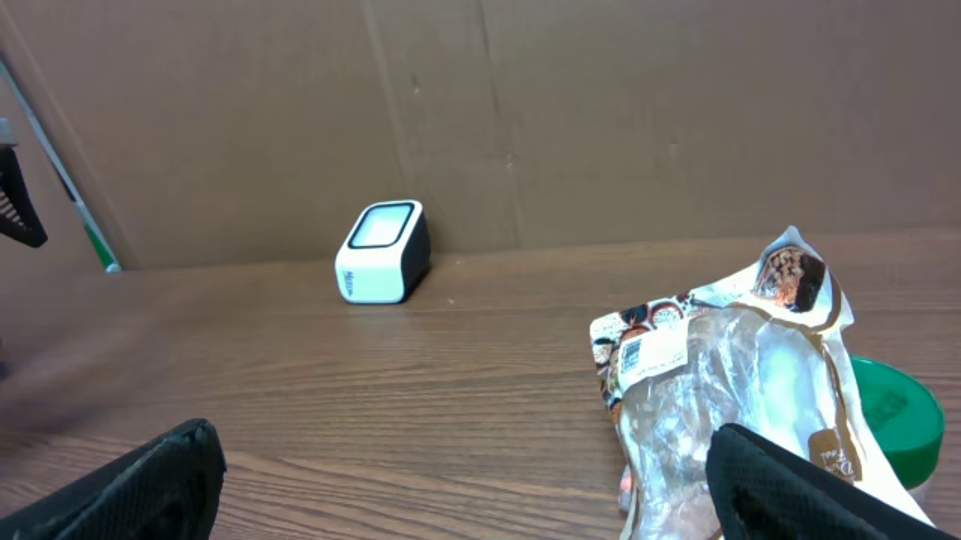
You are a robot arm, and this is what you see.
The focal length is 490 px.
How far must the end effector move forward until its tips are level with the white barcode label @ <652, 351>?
15.4 centimeters
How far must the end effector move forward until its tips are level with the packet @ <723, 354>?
12.7 centimeters
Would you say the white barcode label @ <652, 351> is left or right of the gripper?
right
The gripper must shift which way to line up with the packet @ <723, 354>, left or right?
right
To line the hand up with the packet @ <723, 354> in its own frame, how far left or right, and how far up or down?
right by 12.0 centimeters; down by 6.6 centimeters
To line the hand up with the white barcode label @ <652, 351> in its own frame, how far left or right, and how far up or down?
right by 9.6 centimeters; down by 8.3 centimeters
